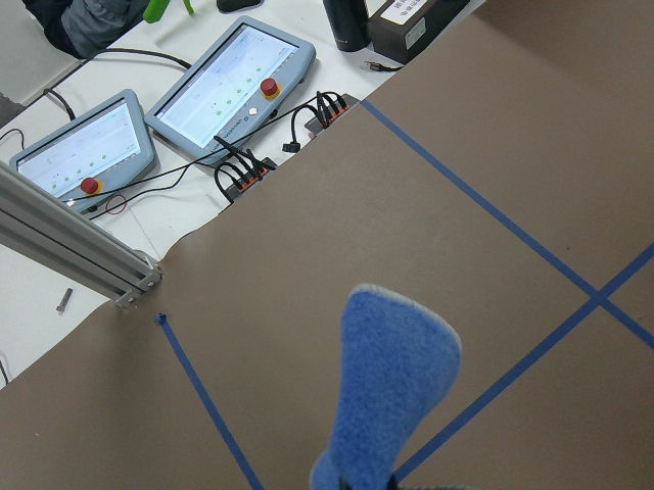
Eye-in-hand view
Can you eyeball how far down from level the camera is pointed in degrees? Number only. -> 60
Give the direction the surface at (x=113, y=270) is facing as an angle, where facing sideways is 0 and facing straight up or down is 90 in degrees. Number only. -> 0
